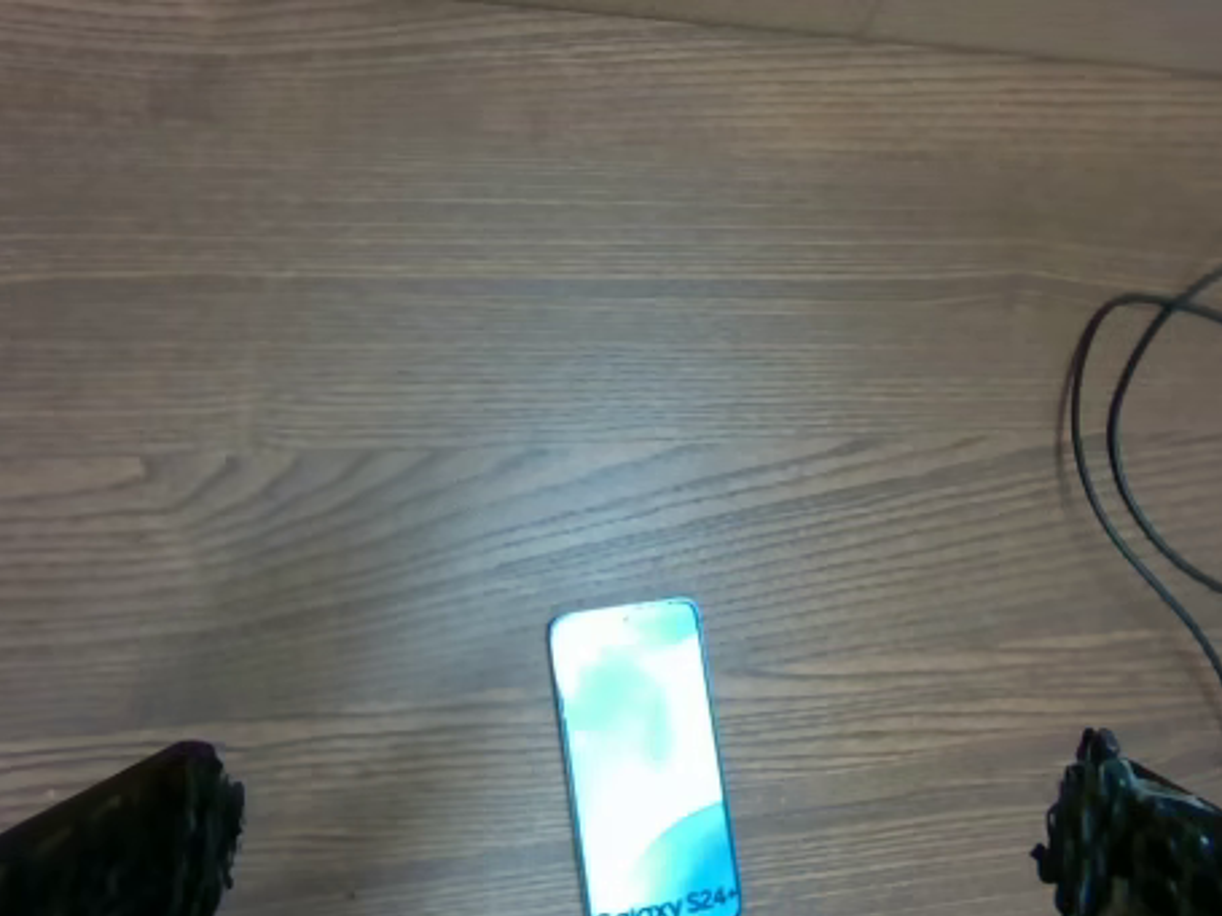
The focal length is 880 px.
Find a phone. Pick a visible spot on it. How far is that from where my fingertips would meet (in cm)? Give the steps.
Where the fingertips would meet: at (649, 794), depth ≈ 9.5 cm
Phone: at (651, 828), depth ≈ 41.4 cm
Forward = object depth − fingertip depth = 41.4 − 9.5 = 31.9 cm
Right of the fingertips ≈ -0.2 cm
Down from the fingertips ≈ 12.9 cm
Total distance = √(forward² + right² + down²) = √(31.9² + (-0.2)² + 12.9²) = 34.4 cm
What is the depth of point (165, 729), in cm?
38.3
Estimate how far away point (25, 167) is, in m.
0.409
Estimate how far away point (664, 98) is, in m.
0.500
